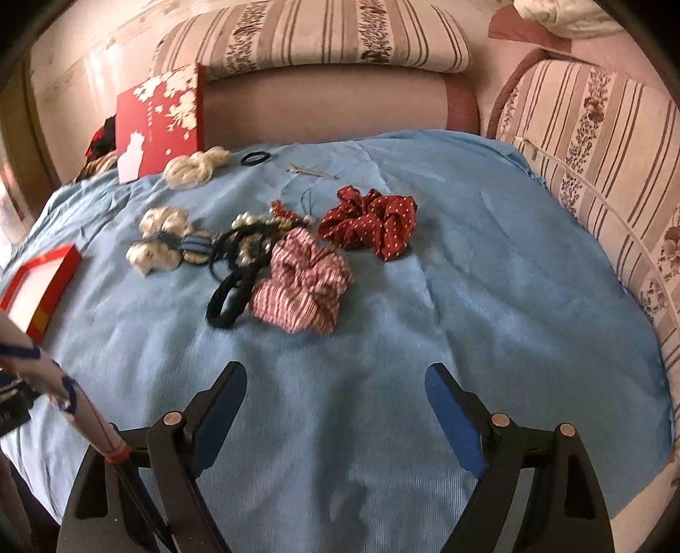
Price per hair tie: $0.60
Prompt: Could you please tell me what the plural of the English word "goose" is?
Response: The plural of "goose" is "geese".

Prompt: does the camera sit more than 400 mm from the spot at column 454, row 221
Yes or no?
Response: no

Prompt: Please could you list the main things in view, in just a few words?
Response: Scrunchies, hair ties, red boxes, blue cloth, striped cushions

Prompt: Which one is more in the foreground, the cream scrunchie seen at column 196, row 166 or the dark red dotted scrunchie seen at column 369, row 221?
Response: the dark red dotted scrunchie

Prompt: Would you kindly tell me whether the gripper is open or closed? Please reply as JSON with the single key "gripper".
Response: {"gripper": "open"}

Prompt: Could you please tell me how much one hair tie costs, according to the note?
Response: One hair tie costs $0.60.

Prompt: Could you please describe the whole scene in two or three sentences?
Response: Several scrunchies and hair ties lie in a loose group on a blue cloth, with a red floral box or card standing behind them and a shallow red-edged box at the left. Striped, floral-patterned cushions or upholstery surround the cloth at the back and right. Two dark gripper jaws reach in from the bottom of the photo.

Prompt: Note to self: check how much farther the white scrunchie seen at column 151, row 257 is from the camera than the crumpled red-and-white checked scrunchie seen at column 304, row 282.
Response: roughly 29 mm

Prompt: Measure the dark red dotted scrunchie seen at column 369, row 221 to the white scrunchie seen at column 151, row 257, straight line.
Response: roughly 224 mm

